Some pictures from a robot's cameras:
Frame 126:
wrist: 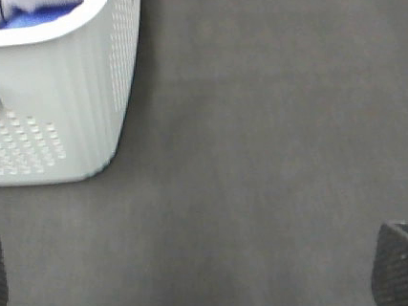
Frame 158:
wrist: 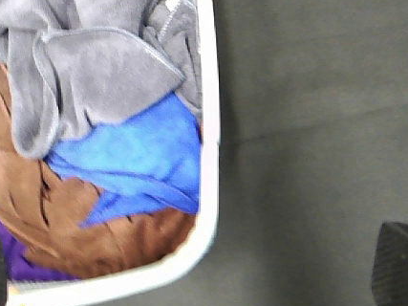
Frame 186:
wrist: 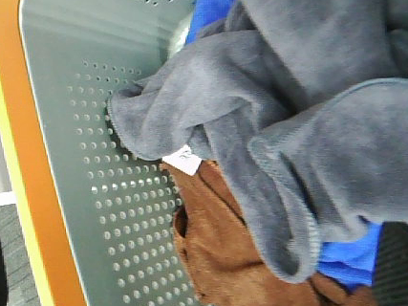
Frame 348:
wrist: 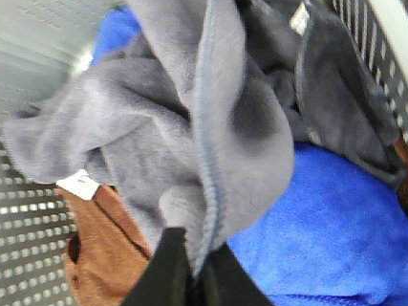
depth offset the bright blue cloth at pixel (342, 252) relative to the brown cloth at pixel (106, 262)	-2.2 in
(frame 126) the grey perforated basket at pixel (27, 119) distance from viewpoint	12.0 in
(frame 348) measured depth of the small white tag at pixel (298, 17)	12.2 in
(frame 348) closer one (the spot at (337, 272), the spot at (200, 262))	The spot at (200, 262)
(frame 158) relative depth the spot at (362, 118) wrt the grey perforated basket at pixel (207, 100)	5.9 in
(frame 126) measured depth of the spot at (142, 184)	16.0 in
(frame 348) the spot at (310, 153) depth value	12.0 in
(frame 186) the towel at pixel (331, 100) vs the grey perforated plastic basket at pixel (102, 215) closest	The towel
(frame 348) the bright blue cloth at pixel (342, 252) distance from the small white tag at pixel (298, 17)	6.0 in
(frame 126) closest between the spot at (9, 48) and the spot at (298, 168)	The spot at (9, 48)
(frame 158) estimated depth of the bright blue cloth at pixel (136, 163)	16.5 in
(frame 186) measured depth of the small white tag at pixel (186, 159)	13.3 in
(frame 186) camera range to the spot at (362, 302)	12.1 in
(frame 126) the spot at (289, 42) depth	19.8 in
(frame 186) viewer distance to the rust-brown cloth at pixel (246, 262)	13.5 in
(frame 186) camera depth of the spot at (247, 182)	12.7 in
